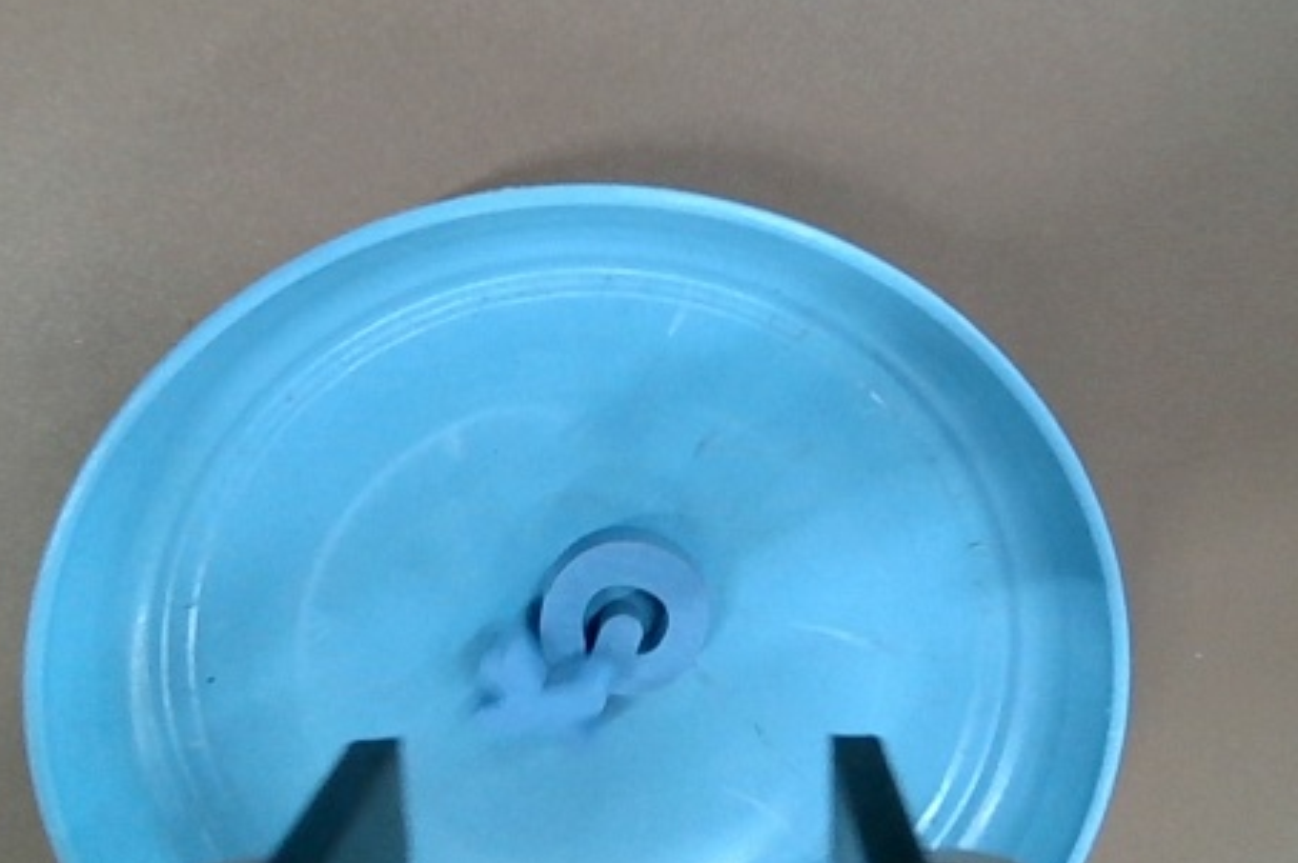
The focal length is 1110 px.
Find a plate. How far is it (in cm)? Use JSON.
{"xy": [341, 492], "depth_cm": 20.2}
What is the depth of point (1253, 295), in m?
0.217
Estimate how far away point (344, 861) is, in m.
0.129
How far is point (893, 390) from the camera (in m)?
0.202
